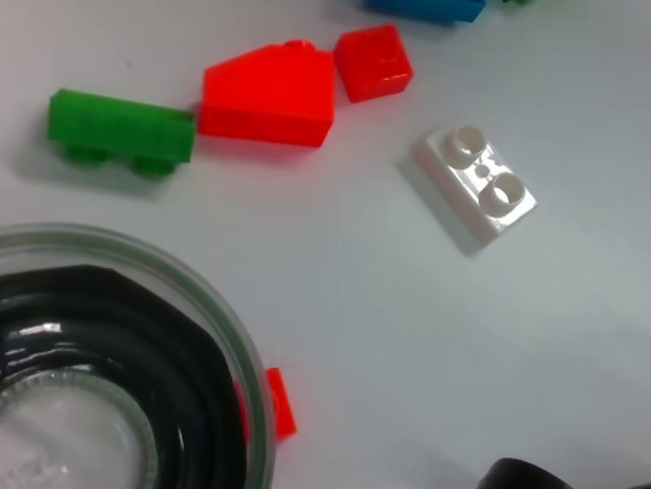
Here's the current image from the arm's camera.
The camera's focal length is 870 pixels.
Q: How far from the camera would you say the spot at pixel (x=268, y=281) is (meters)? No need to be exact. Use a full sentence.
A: The camera sees the spot at pixel (x=268, y=281) at a depth of 0.21 meters.
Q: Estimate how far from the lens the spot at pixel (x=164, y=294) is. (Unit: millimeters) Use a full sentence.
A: The spot at pixel (x=164, y=294) lies at roughly 161 millimeters from the camera.
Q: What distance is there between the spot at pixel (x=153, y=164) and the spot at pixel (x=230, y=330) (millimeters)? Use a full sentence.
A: The spot at pixel (x=153, y=164) and the spot at pixel (x=230, y=330) sit about 63 millimeters from each other.
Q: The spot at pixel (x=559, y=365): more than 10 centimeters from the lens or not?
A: yes
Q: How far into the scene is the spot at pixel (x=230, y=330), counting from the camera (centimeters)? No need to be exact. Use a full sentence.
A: In camera coordinates, the spot at pixel (x=230, y=330) has a depth of 15 centimeters.
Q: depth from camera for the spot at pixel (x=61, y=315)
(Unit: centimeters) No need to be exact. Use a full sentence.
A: The camera is separated from the spot at pixel (x=61, y=315) by 17 centimeters.
